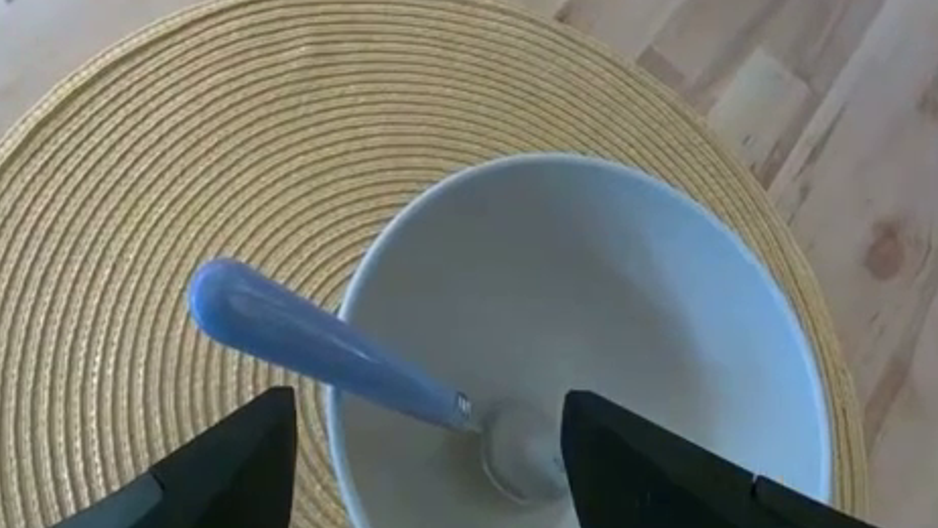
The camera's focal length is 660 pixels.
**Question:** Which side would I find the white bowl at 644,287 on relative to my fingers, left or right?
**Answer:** right

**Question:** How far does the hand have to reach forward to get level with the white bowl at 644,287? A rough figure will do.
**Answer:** 15 centimeters

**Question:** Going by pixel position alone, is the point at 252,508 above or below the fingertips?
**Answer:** below

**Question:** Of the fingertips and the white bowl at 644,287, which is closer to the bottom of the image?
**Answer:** the fingertips

